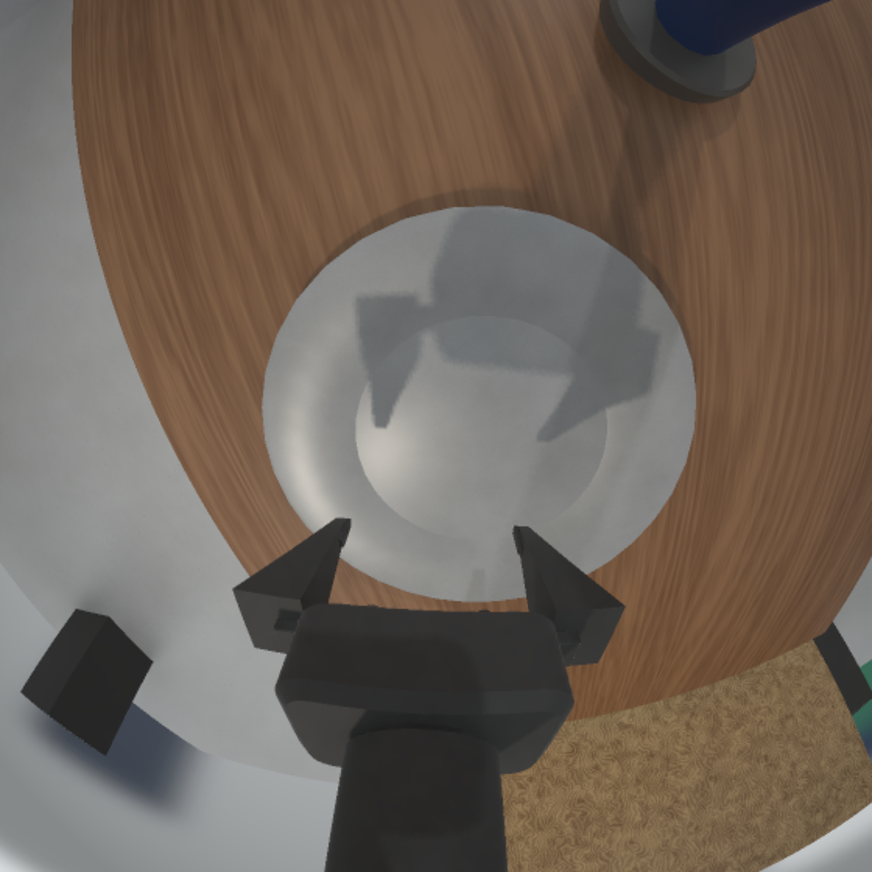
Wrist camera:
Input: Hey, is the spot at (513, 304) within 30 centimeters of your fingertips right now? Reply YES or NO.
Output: YES
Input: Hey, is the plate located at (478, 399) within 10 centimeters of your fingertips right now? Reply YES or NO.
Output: YES
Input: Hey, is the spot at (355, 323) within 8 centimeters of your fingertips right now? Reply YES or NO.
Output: NO
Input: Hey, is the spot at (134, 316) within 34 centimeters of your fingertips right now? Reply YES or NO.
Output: YES
